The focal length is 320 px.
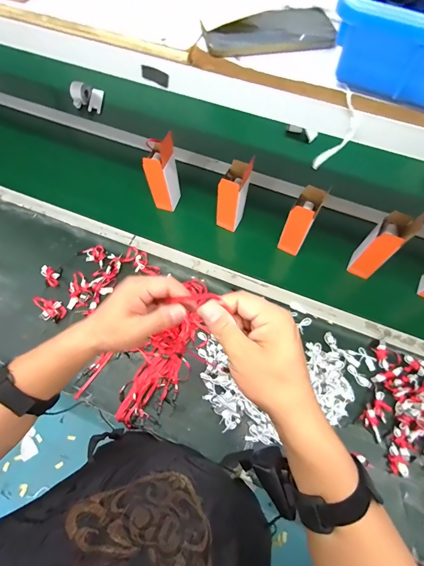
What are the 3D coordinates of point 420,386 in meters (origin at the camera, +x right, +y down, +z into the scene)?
(0.481, 0.240, 0.731)

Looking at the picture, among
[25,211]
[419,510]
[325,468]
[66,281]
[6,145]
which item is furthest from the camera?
[6,145]

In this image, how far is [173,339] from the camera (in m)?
0.766

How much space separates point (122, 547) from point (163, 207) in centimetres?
81.6

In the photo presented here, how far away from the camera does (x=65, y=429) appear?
4.583 ft

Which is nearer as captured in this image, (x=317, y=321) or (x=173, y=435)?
(x=173, y=435)

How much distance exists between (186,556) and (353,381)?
23.46 inches

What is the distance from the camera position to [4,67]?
1415 mm

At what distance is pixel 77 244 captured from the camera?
2.995ft

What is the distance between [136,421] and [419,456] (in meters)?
0.631

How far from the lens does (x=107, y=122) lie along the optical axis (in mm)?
1151

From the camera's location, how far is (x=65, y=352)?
0.358 metres

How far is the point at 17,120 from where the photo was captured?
1.207 metres

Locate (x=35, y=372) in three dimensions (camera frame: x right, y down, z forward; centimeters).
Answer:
(-19.7, 9.9, 35.2)

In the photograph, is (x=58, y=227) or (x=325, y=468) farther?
(x=58, y=227)

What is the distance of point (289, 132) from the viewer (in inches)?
41.65

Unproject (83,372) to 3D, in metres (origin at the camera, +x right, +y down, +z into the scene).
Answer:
(-0.309, 0.216, 0.764)

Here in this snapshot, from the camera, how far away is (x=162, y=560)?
264 mm

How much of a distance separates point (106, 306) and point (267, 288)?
537 mm

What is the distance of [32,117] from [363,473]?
1.476 metres

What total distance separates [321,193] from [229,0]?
41.2cm

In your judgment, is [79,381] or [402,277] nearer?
[79,381]

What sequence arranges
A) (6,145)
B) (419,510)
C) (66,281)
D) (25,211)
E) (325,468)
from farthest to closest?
(6,145), (25,211), (66,281), (419,510), (325,468)
